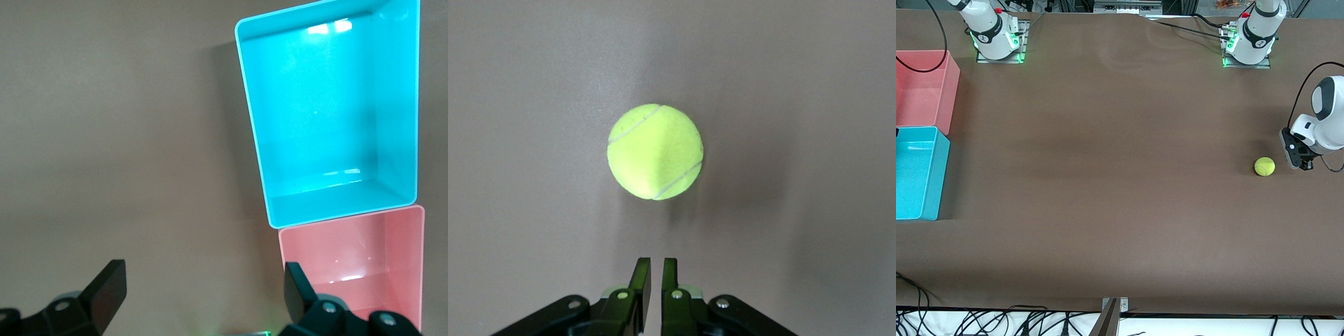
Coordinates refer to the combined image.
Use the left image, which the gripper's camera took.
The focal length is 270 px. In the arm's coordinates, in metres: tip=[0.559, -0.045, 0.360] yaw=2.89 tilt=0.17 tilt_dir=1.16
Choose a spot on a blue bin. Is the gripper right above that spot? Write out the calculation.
Blue bin: at (335, 199)
Spot straight below the gripper: (223, 146)
Offset right in the picture ≈ 0.206 m
Offset up in the picture ≈ -0.092 m
Picture right, in the arm's axes = (cos(yaw), sin(yaw)) = (cos(2.89), sin(2.89)) = (-0.969, 0.249)
Picture up, in the arm's axes = (-sin(yaw), cos(yaw)) = (-0.249, -0.969)
Move = offset right · picture right + offset up · picture up = 0.206 · (-0.969, 0.249) + (-0.092) · (-0.249, -0.969) = (-0.177, 0.140) m
Target = tip + move = (0.559, -0.045) + (-0.177, 0.140) = (0.382, 0.095) m
Distance to move = √((-0.177)² + 0.140²) = 0.226 m
Lined up (within 0.02 m)? 0.226 ≥ 0.02, so no
